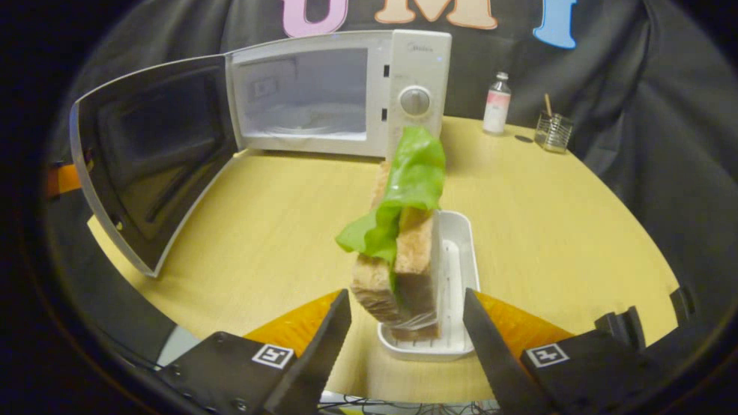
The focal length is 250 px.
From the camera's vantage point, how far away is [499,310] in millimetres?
105

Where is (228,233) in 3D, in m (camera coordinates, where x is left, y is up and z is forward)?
(0.191, -0.041, 0.282)

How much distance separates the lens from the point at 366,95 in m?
0.34

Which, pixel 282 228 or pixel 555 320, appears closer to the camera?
pixel 555 320

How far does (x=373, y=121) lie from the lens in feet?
1.21

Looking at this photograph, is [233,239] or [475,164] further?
[475,164]

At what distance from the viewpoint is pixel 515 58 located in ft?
1.56

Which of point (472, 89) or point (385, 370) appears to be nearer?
point (385, 370)

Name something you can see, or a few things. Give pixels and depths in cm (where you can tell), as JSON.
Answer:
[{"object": "sandwich", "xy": [397, 252]}, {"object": "open microwave", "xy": [336, 93], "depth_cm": 35.1}, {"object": "bottle", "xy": [496, 104], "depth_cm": 49.5}]

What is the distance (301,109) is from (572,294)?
1.655ft

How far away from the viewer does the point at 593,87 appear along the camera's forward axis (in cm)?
42.2

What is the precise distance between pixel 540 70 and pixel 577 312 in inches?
29.52

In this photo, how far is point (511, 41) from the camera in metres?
0.44

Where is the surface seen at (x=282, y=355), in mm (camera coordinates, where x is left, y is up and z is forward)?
(37, -66, 74)

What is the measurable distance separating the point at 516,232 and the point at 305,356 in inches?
11.26

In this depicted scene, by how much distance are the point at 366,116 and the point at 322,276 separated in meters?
0.28

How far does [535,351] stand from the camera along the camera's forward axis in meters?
0.06

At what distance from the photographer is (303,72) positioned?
329mm
